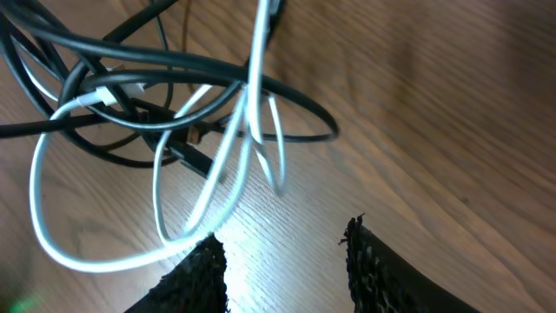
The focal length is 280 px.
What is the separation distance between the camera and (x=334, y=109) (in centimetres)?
24.1

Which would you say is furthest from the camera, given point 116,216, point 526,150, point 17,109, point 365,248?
point 17,109

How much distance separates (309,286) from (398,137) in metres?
0.147

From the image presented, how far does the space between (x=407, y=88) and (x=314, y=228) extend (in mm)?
140

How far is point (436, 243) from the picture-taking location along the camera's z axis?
0.223m

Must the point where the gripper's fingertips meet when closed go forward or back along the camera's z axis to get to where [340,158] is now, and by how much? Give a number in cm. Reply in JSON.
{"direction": "forward", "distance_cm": 14.5}

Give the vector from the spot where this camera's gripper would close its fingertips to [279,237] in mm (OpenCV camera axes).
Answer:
(4, 39, 156)

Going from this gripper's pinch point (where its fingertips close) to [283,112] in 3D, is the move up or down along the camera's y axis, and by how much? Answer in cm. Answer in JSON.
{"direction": "up", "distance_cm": 7.2}

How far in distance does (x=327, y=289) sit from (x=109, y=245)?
0.734ft

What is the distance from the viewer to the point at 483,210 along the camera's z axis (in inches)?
8.48

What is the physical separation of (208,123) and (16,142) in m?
0.240

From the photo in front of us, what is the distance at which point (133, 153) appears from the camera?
28.6cm

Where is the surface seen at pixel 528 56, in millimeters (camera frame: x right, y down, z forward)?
(189, -73, 209)

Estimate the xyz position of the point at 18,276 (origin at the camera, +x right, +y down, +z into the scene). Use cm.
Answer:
(-29.3, 13.9, 32.0)

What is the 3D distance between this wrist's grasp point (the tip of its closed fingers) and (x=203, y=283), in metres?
0.025

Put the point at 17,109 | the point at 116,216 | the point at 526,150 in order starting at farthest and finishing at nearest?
the point at 17,109
the point at 116,216
the point at 526,150

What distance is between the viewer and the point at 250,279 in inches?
10.13

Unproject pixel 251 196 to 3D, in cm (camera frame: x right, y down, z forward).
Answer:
(-2.2, 3.8, 25.7)

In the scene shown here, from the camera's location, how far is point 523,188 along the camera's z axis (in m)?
0.209

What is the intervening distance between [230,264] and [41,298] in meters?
0.233

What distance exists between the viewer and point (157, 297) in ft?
0.200

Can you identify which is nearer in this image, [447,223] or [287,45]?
[447,223]

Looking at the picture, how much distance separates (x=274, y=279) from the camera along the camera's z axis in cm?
25.2

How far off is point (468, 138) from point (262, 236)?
0.187 meters

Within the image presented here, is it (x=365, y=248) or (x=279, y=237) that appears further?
(x=279, y=237)

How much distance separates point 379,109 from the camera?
0.763 ft

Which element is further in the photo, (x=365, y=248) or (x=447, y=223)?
(x=447, y=223)
